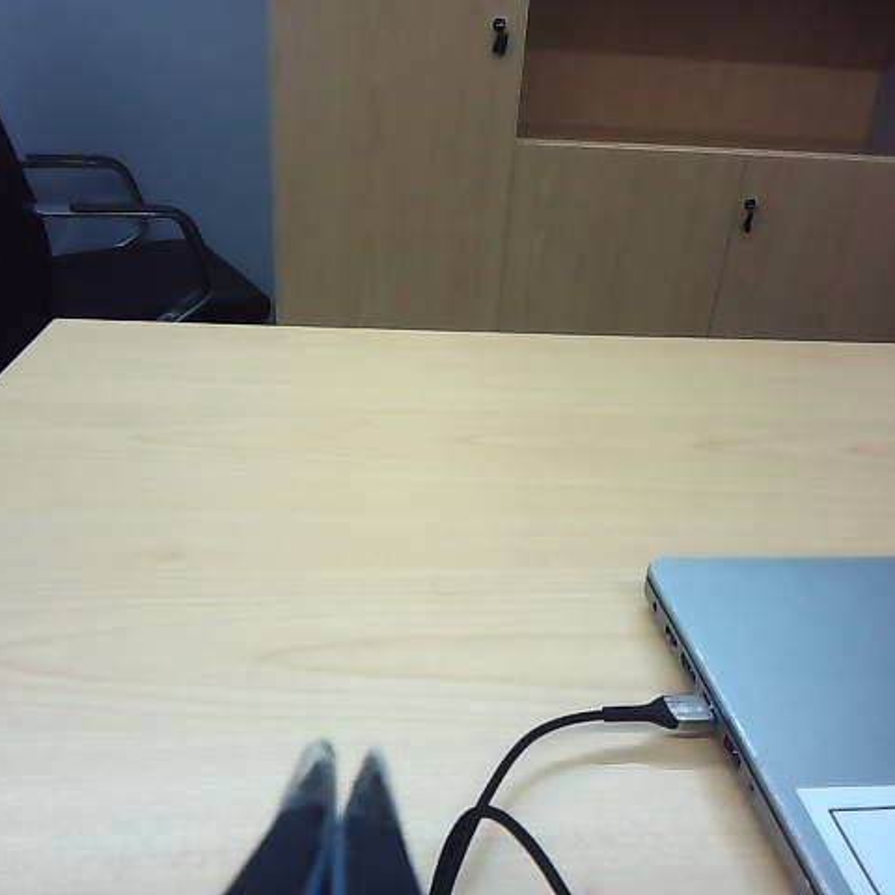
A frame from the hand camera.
Test item: indicate whether the laptop is located left or right of the gripper.
right
Still short of the laptop after the jaws advance 8 cm straight ahead? (yes/no)
yes
